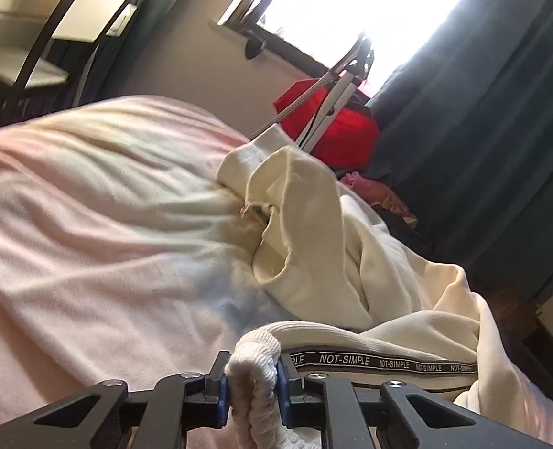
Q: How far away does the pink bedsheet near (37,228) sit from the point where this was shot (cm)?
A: About 19.3 centimetres.
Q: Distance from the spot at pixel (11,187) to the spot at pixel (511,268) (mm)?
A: About 2168 millimetres.
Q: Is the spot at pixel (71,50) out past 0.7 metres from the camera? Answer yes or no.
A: Yes.
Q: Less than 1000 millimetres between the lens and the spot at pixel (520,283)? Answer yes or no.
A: No.
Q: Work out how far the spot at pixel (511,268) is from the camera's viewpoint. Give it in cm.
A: About 171.3 centimetres.
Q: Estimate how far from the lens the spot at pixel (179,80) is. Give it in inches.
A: About 63.2 inches.
